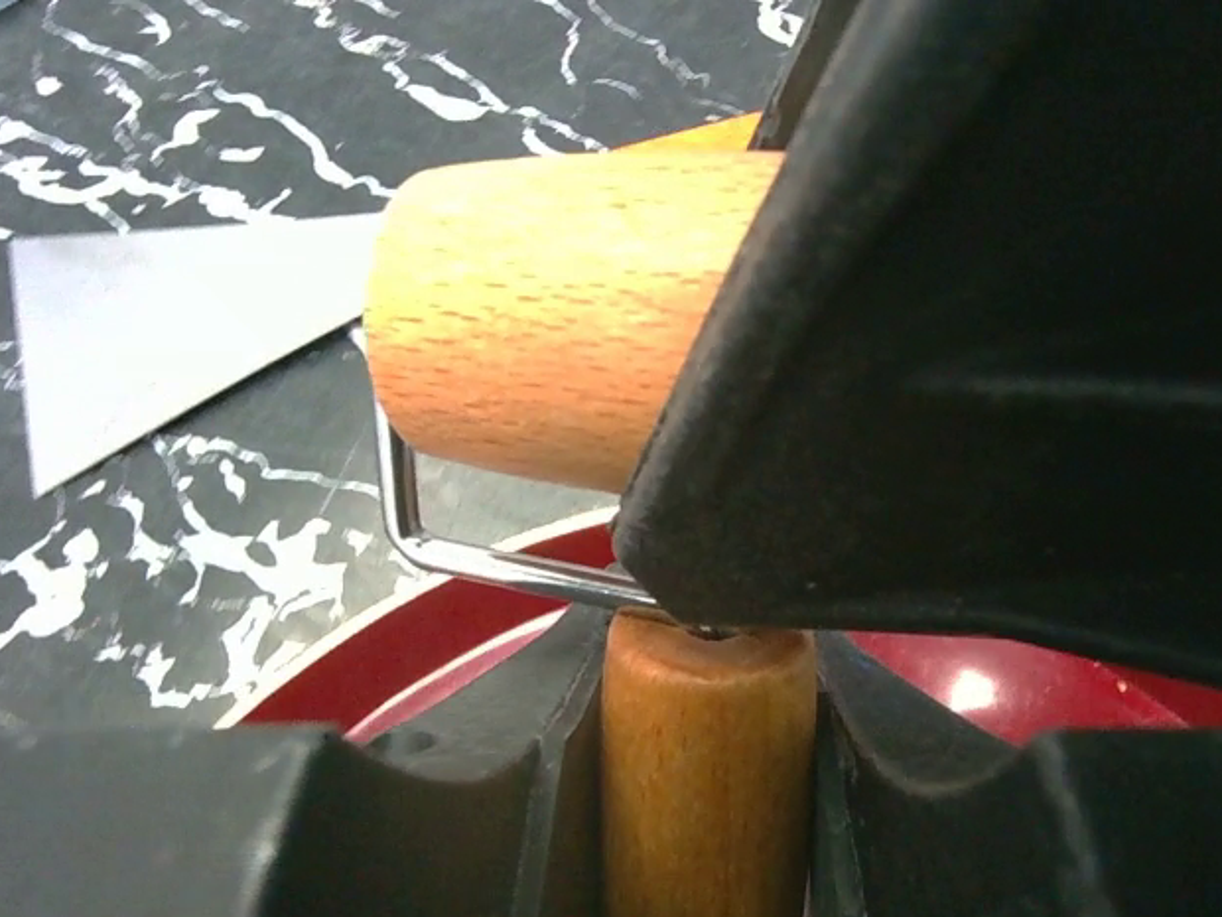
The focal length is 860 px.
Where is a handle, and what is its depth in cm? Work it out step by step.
Position in the image: (554, 257)
Edges: (523, 476), (587, 157)
Size in pixels = √((587 - 523)² + (476 - 157)²) = 325 px
Physical size ≈ 2.6 cm
Distance from the camera = focal length · physical size / size in pixels = 860 · 2.6 / 325 = 6.9 cm
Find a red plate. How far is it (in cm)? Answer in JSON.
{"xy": [420, 645], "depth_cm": 18.2}
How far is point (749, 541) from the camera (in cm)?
6.1
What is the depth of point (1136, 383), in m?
0.04
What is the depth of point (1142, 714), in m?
0.20
